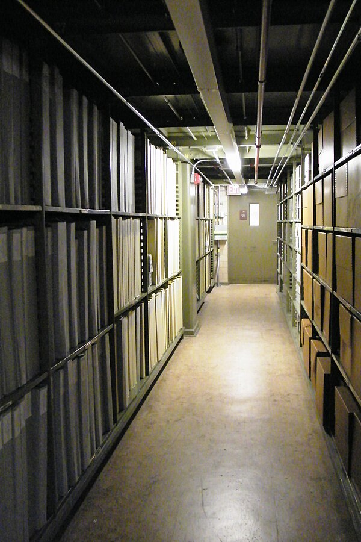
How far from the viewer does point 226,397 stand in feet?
11.3

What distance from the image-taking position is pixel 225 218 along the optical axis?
1009 cm

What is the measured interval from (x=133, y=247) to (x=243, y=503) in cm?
172

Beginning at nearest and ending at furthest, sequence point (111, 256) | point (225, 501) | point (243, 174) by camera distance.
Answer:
point (225, 501)
point (111, 256)
point (243, 174)

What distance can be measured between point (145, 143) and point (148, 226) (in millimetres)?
696

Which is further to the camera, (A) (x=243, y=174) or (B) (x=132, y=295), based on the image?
(A) (x=243, y=174)

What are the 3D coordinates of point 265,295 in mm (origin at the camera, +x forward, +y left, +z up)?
(8422, -1616, -466)

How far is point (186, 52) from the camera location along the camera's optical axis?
1803 millimetres

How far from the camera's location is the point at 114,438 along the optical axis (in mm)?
2527

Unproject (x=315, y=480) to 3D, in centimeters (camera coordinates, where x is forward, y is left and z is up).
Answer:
(229, -70, -109)

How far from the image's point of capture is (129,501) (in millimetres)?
2123

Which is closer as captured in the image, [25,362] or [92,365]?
[25,362]

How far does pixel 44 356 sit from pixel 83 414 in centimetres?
53

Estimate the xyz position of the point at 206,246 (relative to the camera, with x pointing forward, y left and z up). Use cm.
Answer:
(802, -48, 44)

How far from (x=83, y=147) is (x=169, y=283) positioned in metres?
2.39

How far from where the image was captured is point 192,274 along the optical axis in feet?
17.7

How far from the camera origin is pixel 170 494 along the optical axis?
2.19m

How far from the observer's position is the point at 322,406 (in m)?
2.73

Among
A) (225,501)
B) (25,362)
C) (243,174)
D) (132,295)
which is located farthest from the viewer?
(243,174)

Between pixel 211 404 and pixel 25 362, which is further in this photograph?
pixel 211 404

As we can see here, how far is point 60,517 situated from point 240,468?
40.6 inches

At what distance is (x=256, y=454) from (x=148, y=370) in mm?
1164

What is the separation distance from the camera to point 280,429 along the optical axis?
9.45 ft
